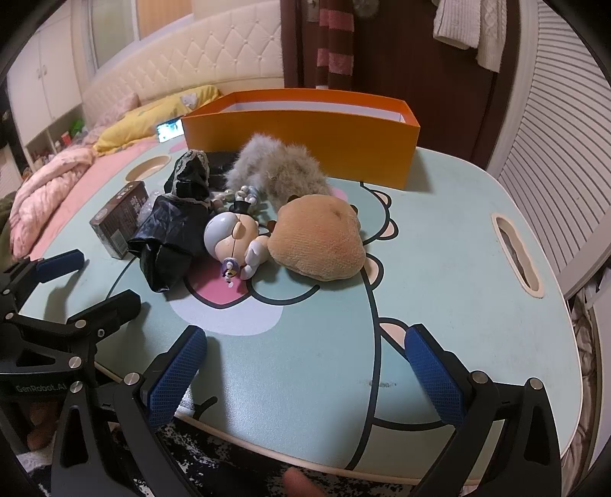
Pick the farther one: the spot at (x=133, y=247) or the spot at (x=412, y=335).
the spot at (x=133, y=247)
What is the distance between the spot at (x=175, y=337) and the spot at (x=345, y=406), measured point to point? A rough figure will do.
4 inches
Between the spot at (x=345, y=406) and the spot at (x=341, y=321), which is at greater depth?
the spot at (x=341, y=321)
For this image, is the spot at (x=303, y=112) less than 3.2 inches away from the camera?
no
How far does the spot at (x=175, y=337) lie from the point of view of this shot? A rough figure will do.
4 inches
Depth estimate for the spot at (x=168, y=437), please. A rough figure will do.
3 inches
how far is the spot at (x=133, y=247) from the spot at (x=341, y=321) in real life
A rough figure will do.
5 inches
